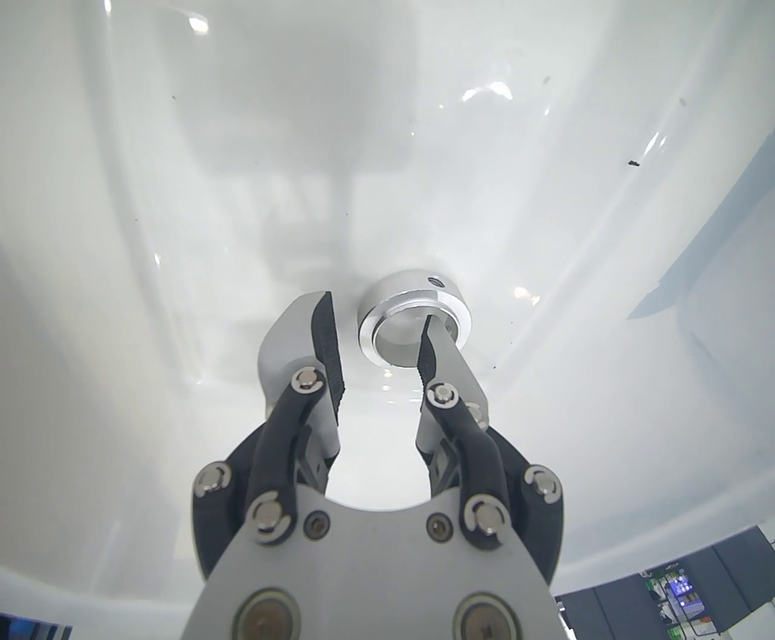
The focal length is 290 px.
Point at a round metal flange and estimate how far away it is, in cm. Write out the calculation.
Pixel: (394, 310)
Opposite edges: (359, 339), (461, 296)
Size in the image = sqrt((461 - 359)**2 + (339 - 296)**2) = 111 px
Physical size ~ 4.6 cm
Depth = focal length * physical size / size in the image = 290 * 4.6 / 111 = 12.0 cm
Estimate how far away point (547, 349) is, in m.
0.160
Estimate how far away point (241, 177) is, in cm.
9.1
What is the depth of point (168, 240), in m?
0.102
